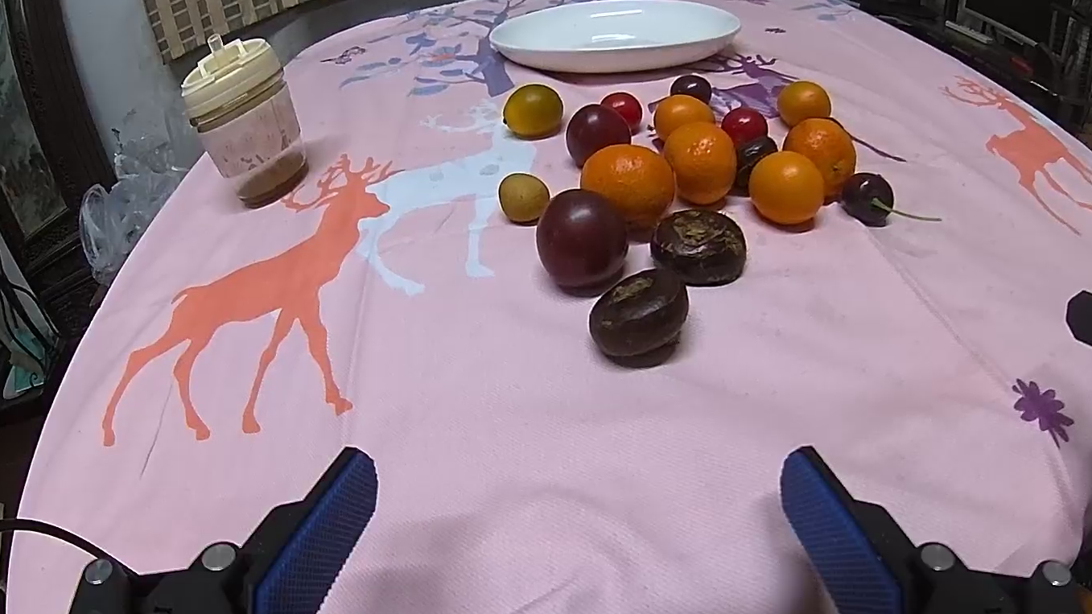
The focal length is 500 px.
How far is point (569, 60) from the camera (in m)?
0.371
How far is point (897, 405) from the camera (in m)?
0.149
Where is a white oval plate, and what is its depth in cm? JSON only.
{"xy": [599, 35], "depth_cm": 49.2}
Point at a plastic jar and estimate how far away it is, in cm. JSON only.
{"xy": [237, 100], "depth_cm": 25.9}
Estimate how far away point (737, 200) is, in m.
0.251
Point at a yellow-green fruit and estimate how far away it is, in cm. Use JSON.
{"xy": [524, 198], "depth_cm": 24.5}
